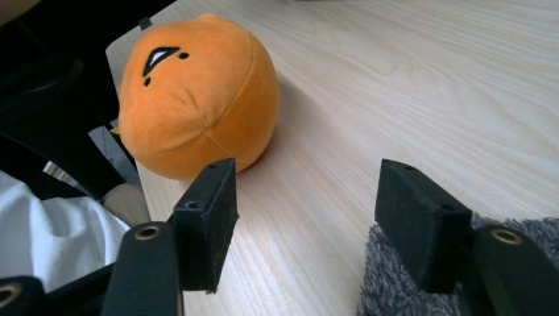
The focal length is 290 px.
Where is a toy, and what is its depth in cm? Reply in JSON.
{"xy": [198, 92], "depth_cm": 16.2}
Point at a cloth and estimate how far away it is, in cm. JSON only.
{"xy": [402, 290], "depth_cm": 13.3}
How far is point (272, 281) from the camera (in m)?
0.17
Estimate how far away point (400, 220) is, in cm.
8.7
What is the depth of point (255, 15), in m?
0.38
